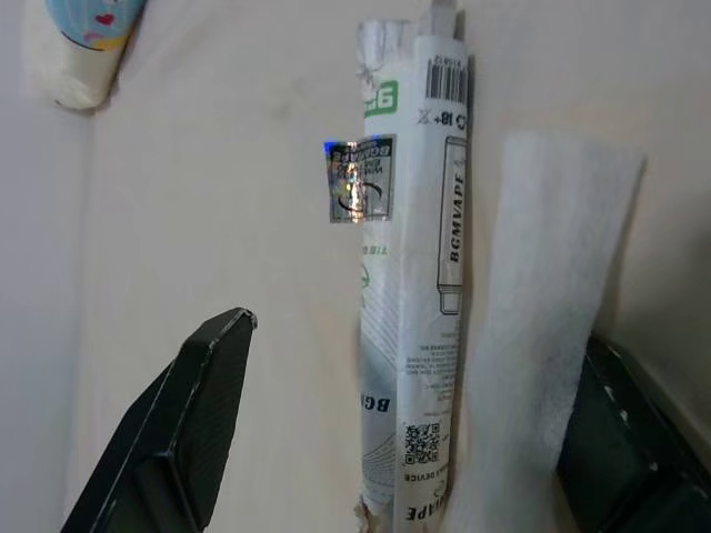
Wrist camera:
- Let me know the depth of the sachet @ (414, 278). (Unit: centimeters)
- It's 10.6 centimeters away.
- Give me the range from the camera to the point at (372, 309). (Unit: centimeters)
- I'd estimate 10.9 centimeters.
- What depth does the camera see the point at (468, 79) at in centimeters?
- It's about 11.1 centimeters away.
- What distance is the point at (121, 455) from the camera at in centimeters?
- It's about 6.6 centimeters away.
- Depth reading at the point at (537, 480) in centimeters?
- About 8.3 centimeters.
- The point at (607, 287) — depth in centimeters?
- I'd estimate 8.1 centimeters.
